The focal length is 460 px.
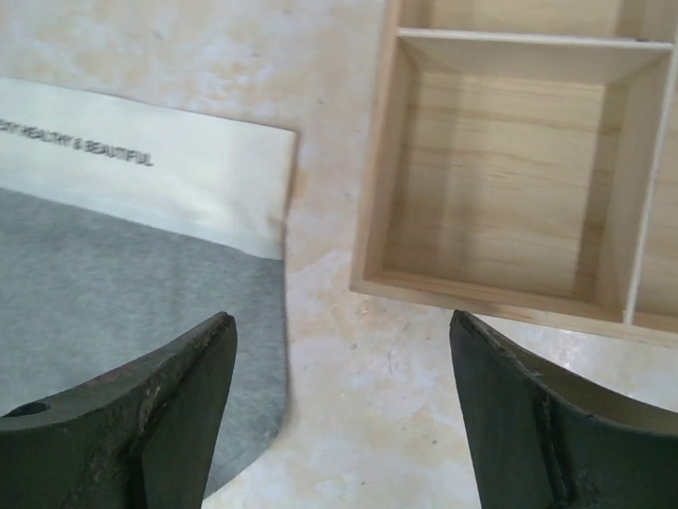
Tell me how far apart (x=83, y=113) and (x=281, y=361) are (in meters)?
0.20

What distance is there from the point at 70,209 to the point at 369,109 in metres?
0.21

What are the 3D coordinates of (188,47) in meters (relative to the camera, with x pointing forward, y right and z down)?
(0.276, -0.090, -0.124)

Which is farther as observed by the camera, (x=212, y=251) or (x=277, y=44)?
(x=212, y=251)

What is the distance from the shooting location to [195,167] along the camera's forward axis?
11.02 inches

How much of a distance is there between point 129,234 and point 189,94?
0.10 meters

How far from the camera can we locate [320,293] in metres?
0.26

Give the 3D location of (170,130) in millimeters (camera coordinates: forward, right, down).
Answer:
(283, -103, -75)

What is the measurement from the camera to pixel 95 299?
307 mm

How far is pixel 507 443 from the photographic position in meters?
0.09

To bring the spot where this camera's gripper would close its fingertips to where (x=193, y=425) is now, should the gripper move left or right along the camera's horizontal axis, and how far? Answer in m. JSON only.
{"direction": "left", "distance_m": 0.036}

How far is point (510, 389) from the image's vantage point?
3.67 inches

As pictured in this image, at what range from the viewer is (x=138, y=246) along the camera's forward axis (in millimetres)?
295

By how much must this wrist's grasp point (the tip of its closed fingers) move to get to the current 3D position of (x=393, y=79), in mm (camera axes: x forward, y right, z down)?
(53, 23, -99)

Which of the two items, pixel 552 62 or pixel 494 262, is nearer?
pixel 552 62

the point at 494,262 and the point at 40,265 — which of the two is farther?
the point at 40,265

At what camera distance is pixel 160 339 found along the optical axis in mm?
297

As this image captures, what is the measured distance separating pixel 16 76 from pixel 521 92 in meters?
0.32

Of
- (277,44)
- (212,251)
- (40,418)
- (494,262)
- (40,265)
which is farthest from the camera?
(40,265)

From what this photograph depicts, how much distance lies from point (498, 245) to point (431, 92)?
86 mm

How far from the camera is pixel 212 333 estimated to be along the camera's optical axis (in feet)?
0.40

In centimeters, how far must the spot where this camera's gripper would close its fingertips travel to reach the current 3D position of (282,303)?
12.7

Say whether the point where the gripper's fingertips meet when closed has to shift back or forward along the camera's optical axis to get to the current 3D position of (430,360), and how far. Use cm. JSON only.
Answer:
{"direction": "forward", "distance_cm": 10.1}

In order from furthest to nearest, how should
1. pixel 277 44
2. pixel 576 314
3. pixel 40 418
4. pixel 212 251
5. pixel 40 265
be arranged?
pixel 40 265 > pixel 212 251 > pixel 277 44 > pixel 576 314 > pixel 40 418

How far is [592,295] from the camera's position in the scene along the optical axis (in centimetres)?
22.2

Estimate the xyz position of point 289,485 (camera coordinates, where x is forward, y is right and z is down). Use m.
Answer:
(0.278, -0.030, 0.141)

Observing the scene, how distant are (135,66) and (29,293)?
0.564ft
